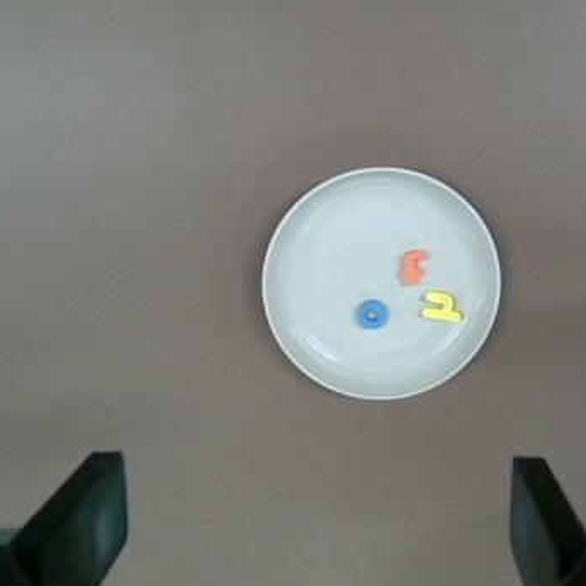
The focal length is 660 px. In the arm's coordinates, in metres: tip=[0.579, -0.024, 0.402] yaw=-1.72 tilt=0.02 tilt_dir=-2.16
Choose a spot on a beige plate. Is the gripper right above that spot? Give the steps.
Beige plate: at (330, 248)
Going straight down, the gripper lands at: (343, 244)
Gap right in the image: about -0.012 m
Gap up in the image: about -0.003 m
Image right, in the arm's axes = (cos(yaw), sin(yaw)) = (cos(-1.72), sin(-1.72)) = (-0.149, -0.989)
Image up, in the arm's axes = (-sin(yaw), cos(yaw)) = (0.989, -0.149)
Move = gap right * image right + gap up * image up = -0.012 * (-0.149, -0.989) + (-0.003) * (0.989, -0.149) = (-0.001, 0.012) m
Target = tip + move = (0.579, -0.024) + (-0.001, 0.012) = (0.578, -0.012) m
Length of the move = sqrt((-0.001)^2 + 0.012^2) = 0.012 m
Lined up (within 0.02 m)? 0.012 < 0.02, so yes
